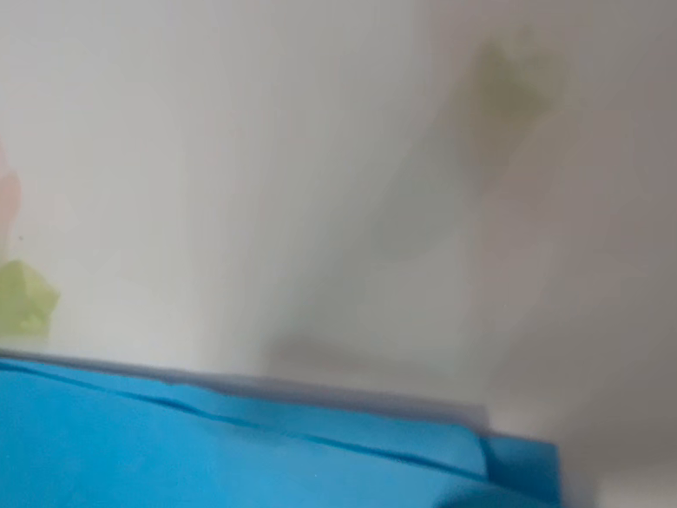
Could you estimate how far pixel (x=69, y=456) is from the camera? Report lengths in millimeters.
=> about 131 millimeters
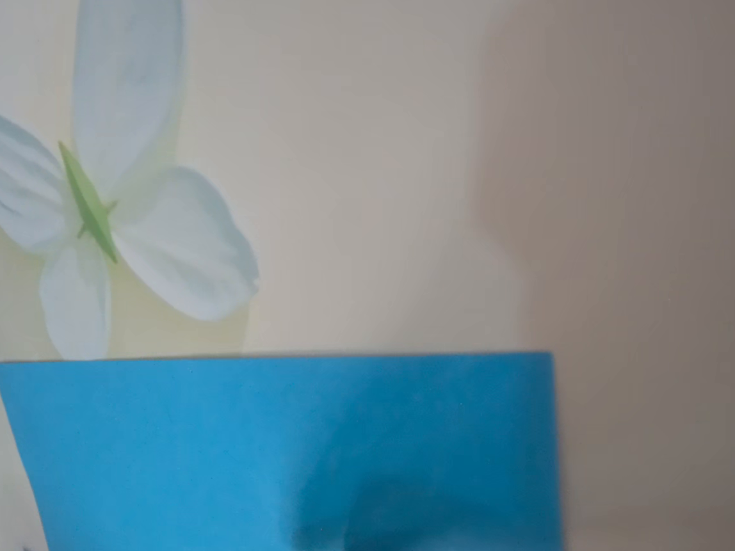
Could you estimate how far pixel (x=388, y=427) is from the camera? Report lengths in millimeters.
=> about 80 millimeters
